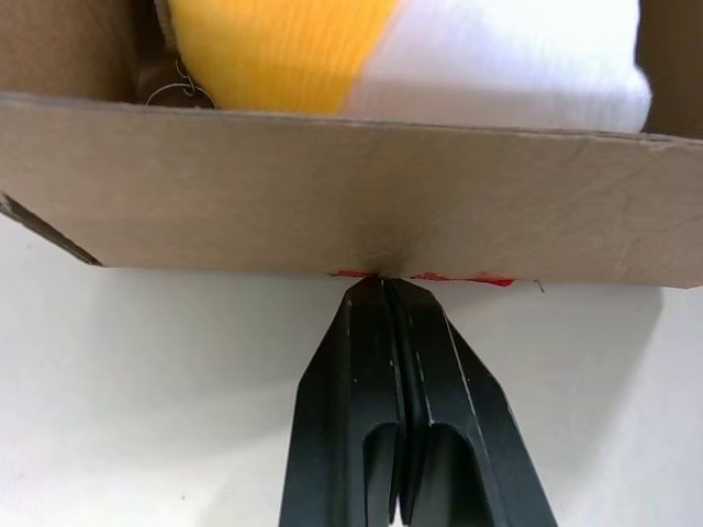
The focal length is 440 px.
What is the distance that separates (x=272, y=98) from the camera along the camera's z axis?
2.98 inches

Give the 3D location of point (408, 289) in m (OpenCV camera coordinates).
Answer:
(0.011, 0.005, 0.080)

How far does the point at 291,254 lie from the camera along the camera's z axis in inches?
3.30

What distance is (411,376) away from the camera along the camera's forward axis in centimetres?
6.3

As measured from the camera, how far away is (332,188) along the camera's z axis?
57 mm

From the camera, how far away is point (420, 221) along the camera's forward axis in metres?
0.067

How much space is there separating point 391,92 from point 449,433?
0.051 meters

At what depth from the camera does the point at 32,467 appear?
0.091 meters

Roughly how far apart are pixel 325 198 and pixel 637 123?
0.190 ft

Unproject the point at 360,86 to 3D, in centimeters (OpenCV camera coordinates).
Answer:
(0.2, -2.8, 6.9)

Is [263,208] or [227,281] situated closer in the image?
[263,208]

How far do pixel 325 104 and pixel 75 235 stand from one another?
0.048 meters

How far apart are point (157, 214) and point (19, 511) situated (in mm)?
74

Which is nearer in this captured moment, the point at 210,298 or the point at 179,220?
the point at 179,220

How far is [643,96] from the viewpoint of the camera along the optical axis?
0.074 metres

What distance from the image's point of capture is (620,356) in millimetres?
109

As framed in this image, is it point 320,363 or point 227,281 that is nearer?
point 320,363

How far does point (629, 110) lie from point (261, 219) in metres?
0.065

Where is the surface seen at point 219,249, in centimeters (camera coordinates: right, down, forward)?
(-2.5, -0.3, 8.2)

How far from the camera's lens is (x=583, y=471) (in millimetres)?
101
